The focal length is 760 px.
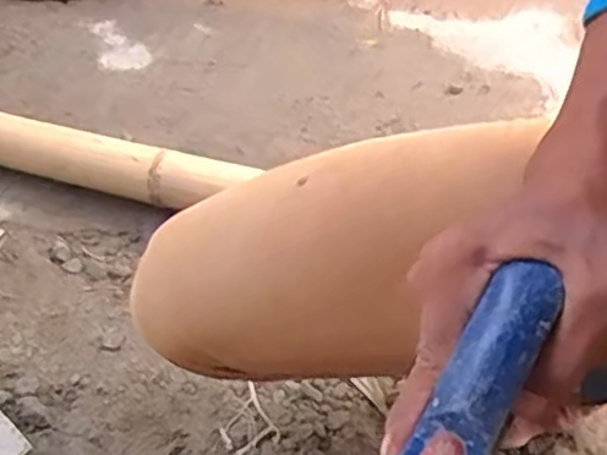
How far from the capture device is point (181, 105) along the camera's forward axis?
40.38 inches

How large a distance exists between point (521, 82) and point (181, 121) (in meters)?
0.45

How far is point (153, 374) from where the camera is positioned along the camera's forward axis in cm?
72.1

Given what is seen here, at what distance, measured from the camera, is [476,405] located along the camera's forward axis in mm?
309

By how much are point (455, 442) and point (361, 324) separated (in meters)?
0.17

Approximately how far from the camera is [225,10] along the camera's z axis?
1.23 metres

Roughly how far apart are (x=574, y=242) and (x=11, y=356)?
592 millimetres

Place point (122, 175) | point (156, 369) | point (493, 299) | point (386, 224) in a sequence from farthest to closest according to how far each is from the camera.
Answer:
point (122, 175) > point (156, 369) > point (386, 224) > point (493, 299)

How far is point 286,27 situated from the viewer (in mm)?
1185

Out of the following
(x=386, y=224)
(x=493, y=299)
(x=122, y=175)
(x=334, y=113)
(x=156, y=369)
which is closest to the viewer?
(x=493, y=299)

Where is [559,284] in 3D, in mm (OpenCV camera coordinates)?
(102, 24, 322)

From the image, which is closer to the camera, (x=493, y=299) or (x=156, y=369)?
(x=493, y=299)

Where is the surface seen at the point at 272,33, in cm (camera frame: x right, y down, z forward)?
(-5.0, -29.0, 116.3)

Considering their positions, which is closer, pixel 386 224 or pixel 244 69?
pixel 386 224

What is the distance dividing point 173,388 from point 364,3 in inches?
29.56

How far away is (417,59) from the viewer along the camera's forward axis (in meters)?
1.11

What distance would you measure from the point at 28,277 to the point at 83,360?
139 mm

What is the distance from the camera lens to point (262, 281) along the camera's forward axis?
1.613 feet

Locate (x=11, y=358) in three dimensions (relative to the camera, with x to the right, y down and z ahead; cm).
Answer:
(-29.9, 13.5, 73.7)

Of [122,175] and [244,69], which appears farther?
[244,69]

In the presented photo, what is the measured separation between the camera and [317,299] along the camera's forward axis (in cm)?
48.2

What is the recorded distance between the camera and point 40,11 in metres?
1.22

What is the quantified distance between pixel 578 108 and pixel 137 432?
0.48m
